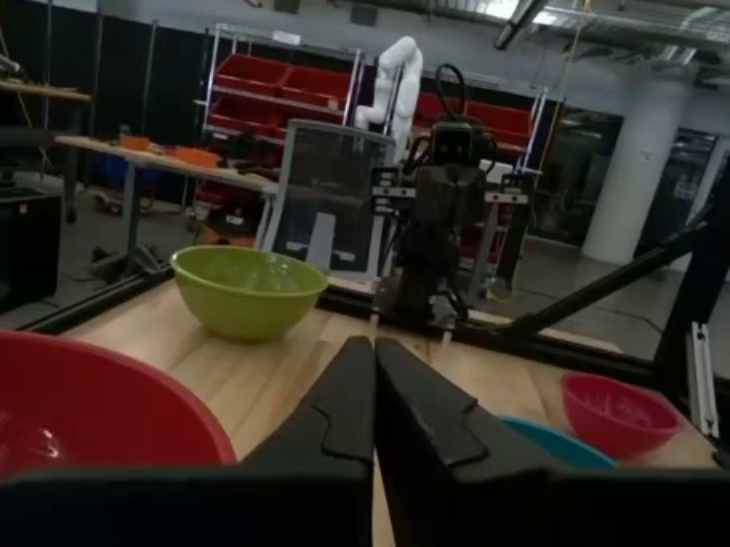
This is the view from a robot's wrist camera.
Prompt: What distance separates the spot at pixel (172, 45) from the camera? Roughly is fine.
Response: 13 feet

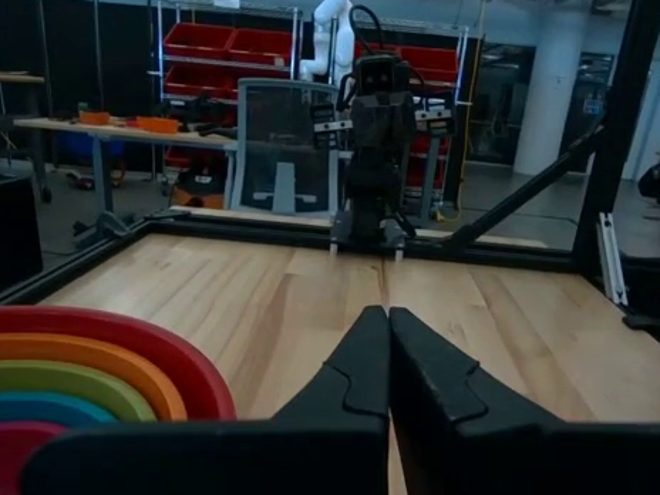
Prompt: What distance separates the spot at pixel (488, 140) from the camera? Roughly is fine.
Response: 16 feet

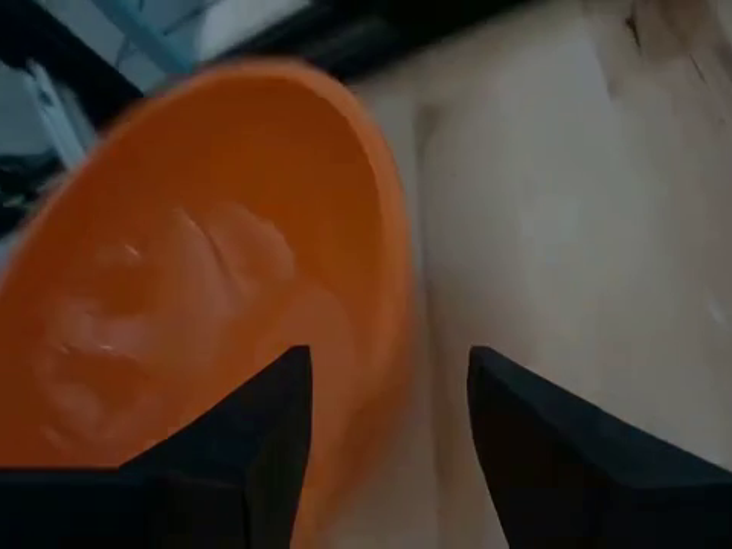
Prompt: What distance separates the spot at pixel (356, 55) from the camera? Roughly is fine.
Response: 1 foot

